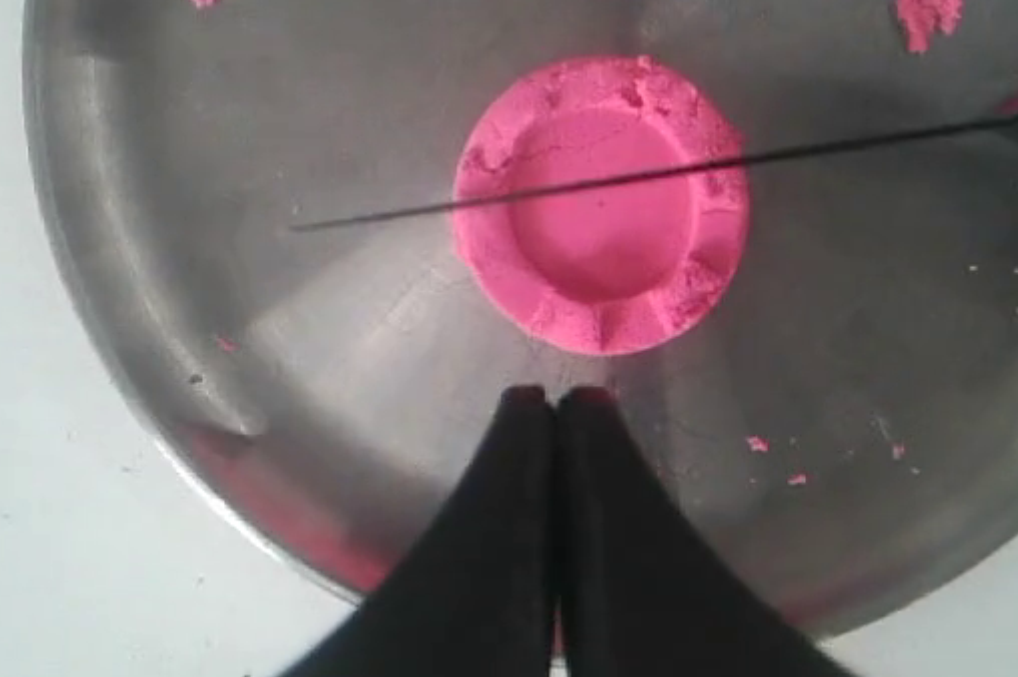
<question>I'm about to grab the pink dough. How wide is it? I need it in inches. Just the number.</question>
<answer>2.5</answer>
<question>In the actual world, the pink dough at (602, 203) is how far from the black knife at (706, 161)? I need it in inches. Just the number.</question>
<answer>0.9</answer>
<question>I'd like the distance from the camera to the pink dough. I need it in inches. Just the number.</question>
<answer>8.0</answer>
